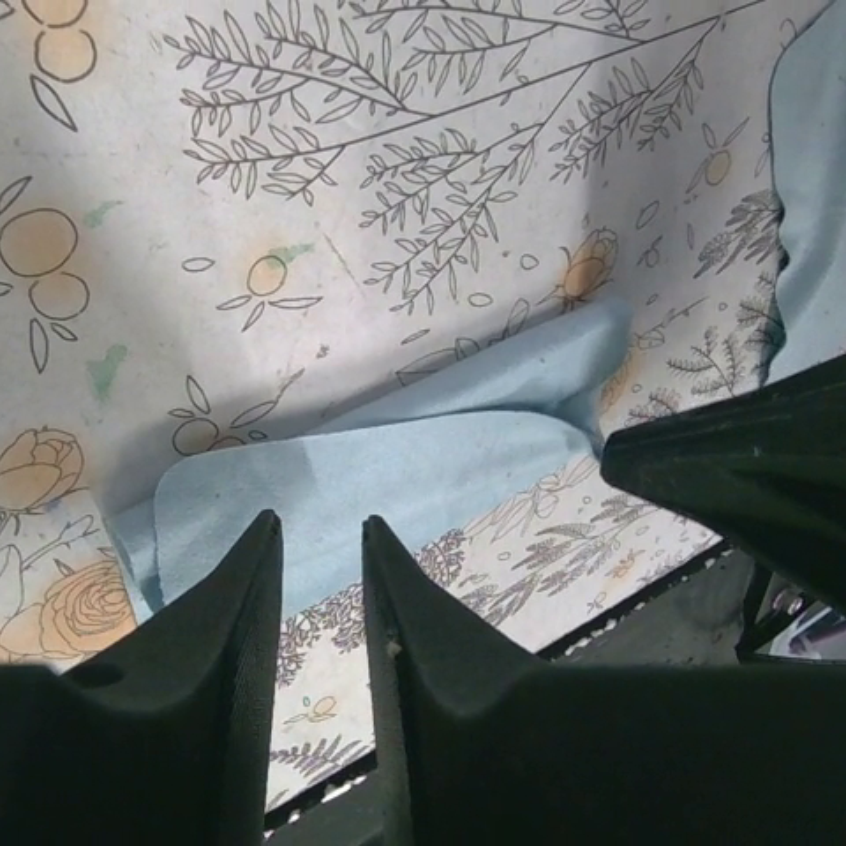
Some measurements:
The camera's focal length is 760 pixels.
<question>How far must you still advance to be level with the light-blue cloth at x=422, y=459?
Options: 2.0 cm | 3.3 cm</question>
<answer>3.3 cm</answer>
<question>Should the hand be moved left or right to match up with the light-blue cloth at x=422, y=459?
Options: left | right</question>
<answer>right</answer>
